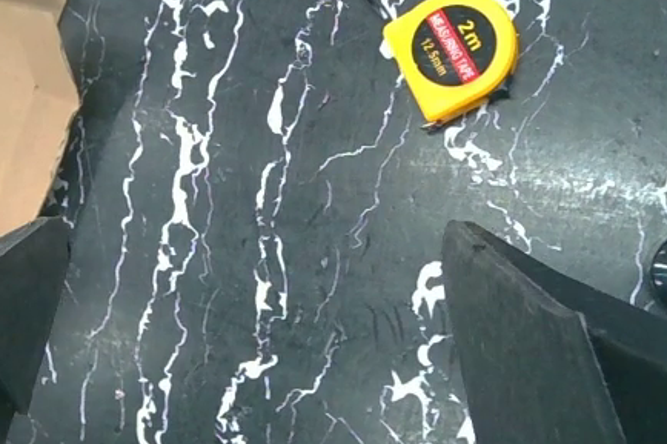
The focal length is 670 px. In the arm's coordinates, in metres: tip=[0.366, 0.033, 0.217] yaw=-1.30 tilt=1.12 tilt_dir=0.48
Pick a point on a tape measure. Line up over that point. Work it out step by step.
Tape measure: pixel (452, 40)
Where the gripper would land: (428, 265)
Offset right in the image ≈ 0.023 m
Offset up in the image ≈ 0.105 m
Image right, in the arm's axes = (cos(yaw), sin(yaw)) = (cos(-1.30), sin(-1.30)) = (0.267, -0.964)
Image up, in the arm's axes = (-sin(yaw), cos(yaw)) = (0.964, 0.267)
Move = offset right * image right + offset up * image up = 0.023 * (0.267, -0.964) + 0.105 * (0.964, 0.267) = (0.107, 0.006) m
Goal = tip + move = (0.366, 0.033) + (0.107, 0.006) = (0.473, 0.039) m
Length of the move = sqrt(0.107^2 + 0.006^2) = 0.107 m
Already lined up (within 0.02 m)? 0.107 >= 0.02, so no
